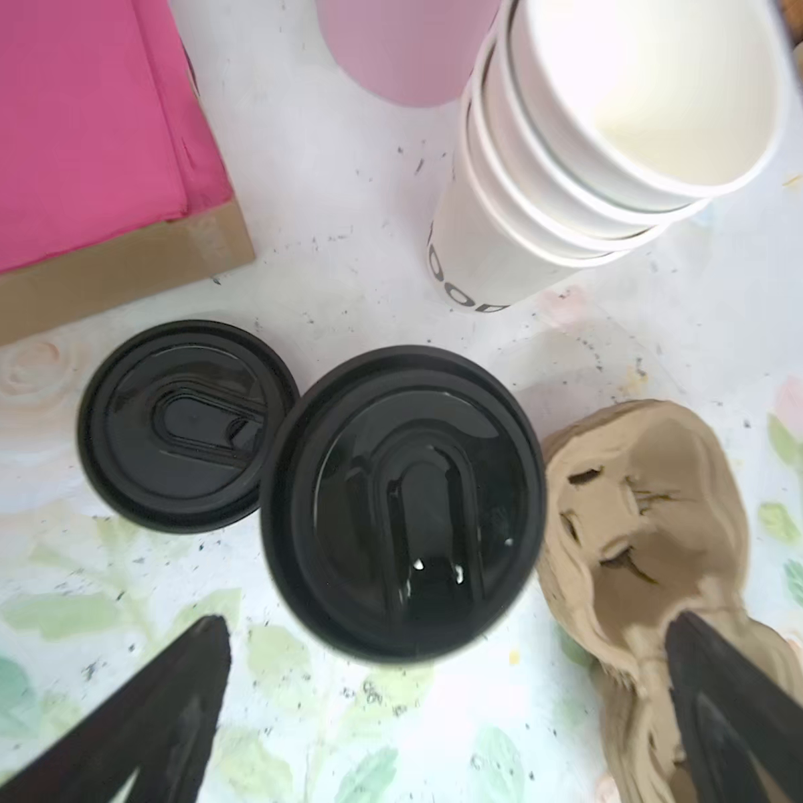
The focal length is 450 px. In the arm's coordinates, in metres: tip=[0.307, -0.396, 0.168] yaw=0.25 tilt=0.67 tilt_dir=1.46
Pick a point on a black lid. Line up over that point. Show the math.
Black lid: pixel (400, 501)
Going straight down, the gripper lands at: (419, 595)
Error right in the image ~ -0.006 m
Error up in the image ~ 0.025 m
Image right, in the arm's axes = (cos(yaw), sin(yaw)) = (cos(0.25), sin(0.25)) = (0.969, 0.247)
Image up, in the arm's axes = (-sin(yaw), cos(yaw)) = (-0.247, 0.969)
Move = error right * image right + error up * image up = -0.006 * (0.969, 0.247) + 0.025 * (-0.247, 0.969) = (-0.012, 0.023) m
Goal = tip + move = (0.307, -0.396) + (-0.012, 0.023) = (0.295, -0.373) m
Distance to move = sqrt((-0.012)**2 + 0.023**2) = 0.026 m
Already lined up (within 0.02 m)? 0.026 >= 0.02, so no
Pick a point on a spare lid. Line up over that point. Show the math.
Spare lid: pixel (185, 425)
Going straight down, the gripper lands at: (419, 595)
Error right in the image ~ -0.085 m
Error up in the image ~ 0.051 m
Image right, in the arm's axes = (cos(yaw), sin(yaw)) = (cos(0.25), sin(0.25)) = (0.969, 0.247)
Image up, in the arm's axes = (-sin(yaw), cos(yaw)) = (-0.247, 0.969)
Move = error right * image right + error up * image up = -0.085 * (0.969, 0.247) + 0.051 * (-0.247, 0.969) = (-0.095, 0.028) m
Goal = tip + move = (0.307, -0.396) + (-0.095, 0.028) = (0.212, -0.368) m
Distance to move = sqrt((-0.095)**2 + 0.028**2) = 0.099 m
Already lined up (within 0.02 m)? 0.099 >= 0.02, so no
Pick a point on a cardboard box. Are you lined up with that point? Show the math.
Cardboard box: pixel (33, 314)
Going straight down, the gripper lands at: (419, 595)
Error right in the image ~ -0.151 m
Error up in the image ~ 0.095 m
Image right, in the arm's axes = (cos(yaw), sin(yaw)) = (cos(0.25), sin(0.25)) = (0.969, 0.247)
Image up, in the arm's axes = (-sin(yaw), cos(yaw)) = (-0.247, 0.969)
Move = error right * image right + error up * image up = -0.151 * (0.969, 0.247) + 0.095 * (-0.247, 0.969) = (-0.170, 0.055) m
Goal = tip + move = (0.307, -0.396) + (-0.170, 0.055) = (0.137, -0.341) m
Distance to move = sqrt((-0.170)**2 + 0.055**2) = 0.179 m
Lined up (within 0.02 m)? 0.179 >= 0.02, so no
